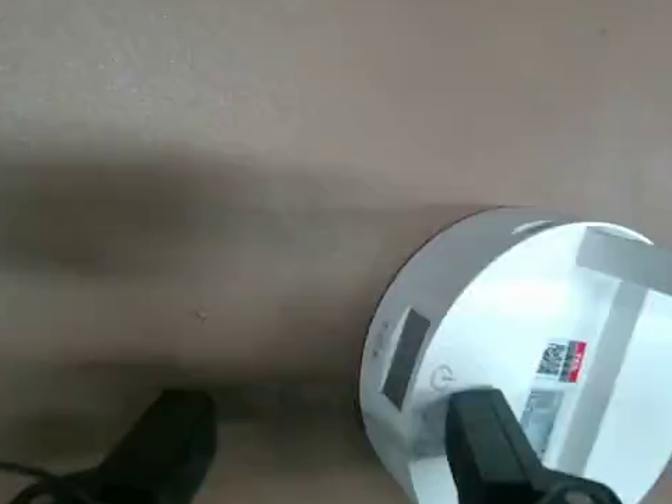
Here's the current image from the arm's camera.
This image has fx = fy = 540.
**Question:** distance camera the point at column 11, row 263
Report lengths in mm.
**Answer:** approximately 145 millimetres

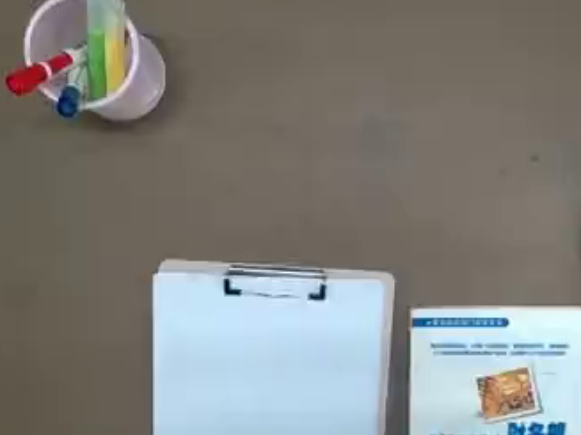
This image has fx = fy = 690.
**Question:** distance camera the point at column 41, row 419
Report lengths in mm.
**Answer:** approximately 677 millimetres

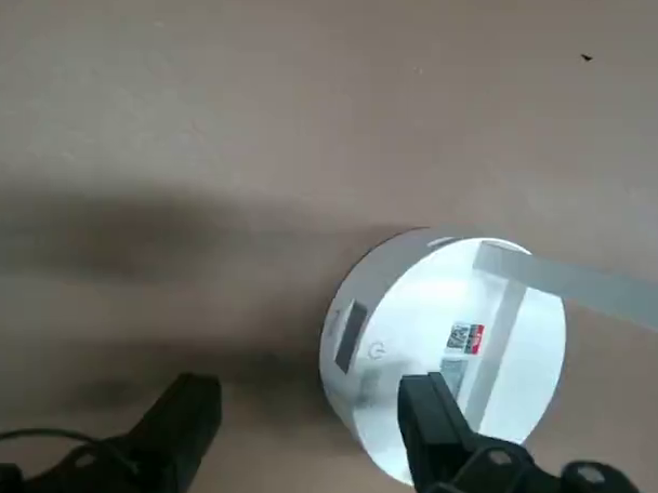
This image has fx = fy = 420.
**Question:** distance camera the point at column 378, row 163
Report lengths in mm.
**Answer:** approximately 192 millimetres

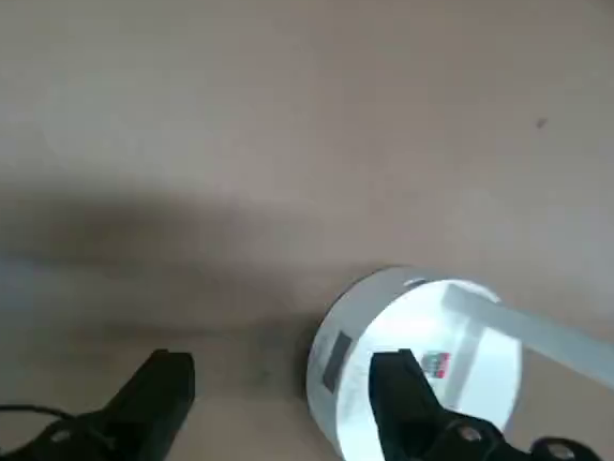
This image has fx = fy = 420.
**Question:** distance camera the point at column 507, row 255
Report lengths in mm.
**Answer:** approximately 268 millimetres

